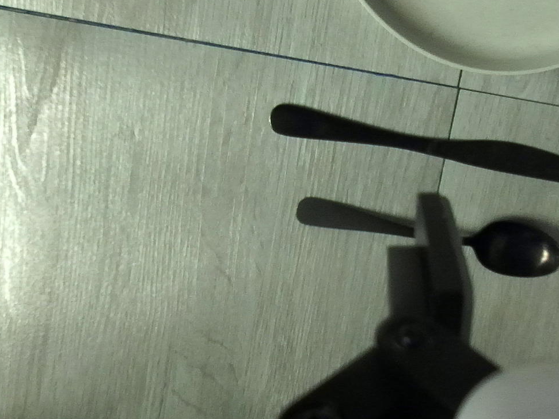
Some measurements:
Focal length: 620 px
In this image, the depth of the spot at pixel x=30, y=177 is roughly 17 in.
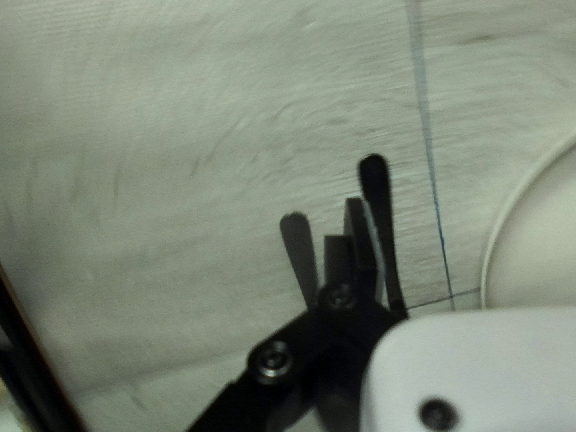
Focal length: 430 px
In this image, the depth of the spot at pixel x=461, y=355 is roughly 3 in.
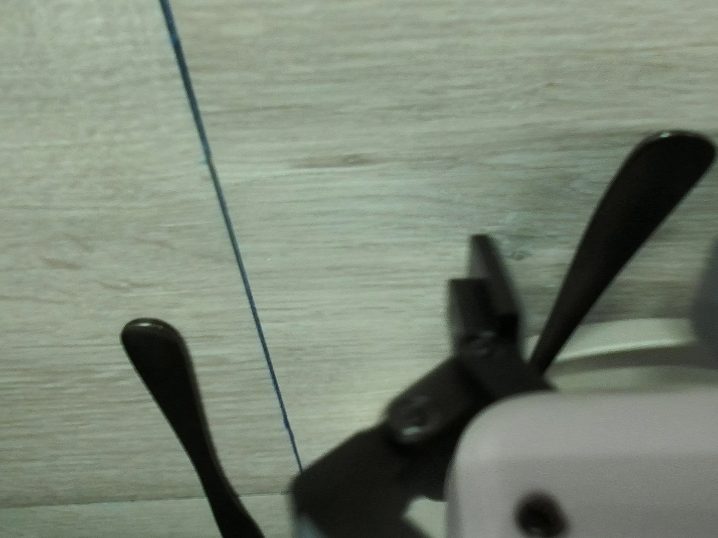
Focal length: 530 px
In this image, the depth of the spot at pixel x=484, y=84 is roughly 6 in.
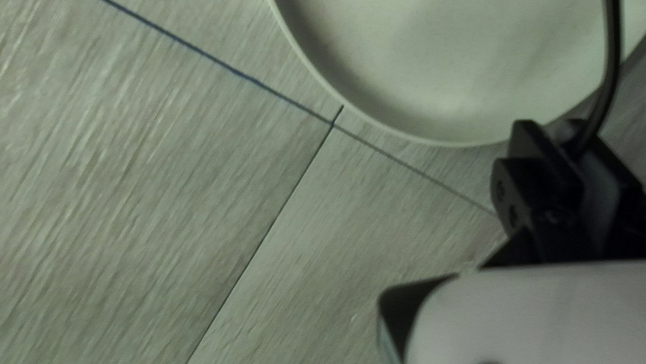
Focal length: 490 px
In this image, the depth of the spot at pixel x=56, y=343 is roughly 10 in.
